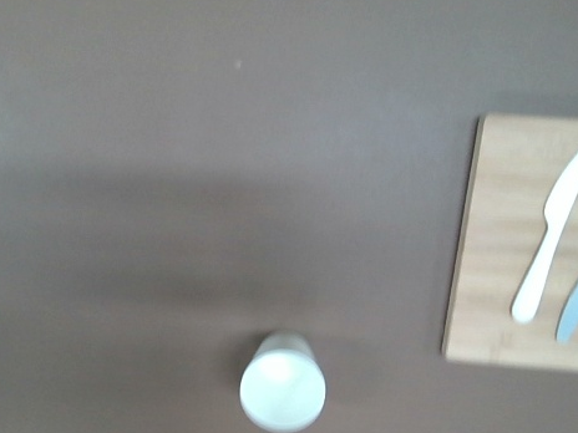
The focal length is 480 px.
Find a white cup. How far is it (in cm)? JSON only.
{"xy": [283, 386], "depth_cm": 43.6}
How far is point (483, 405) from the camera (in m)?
0.51
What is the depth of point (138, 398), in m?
0.53
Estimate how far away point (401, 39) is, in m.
0.43
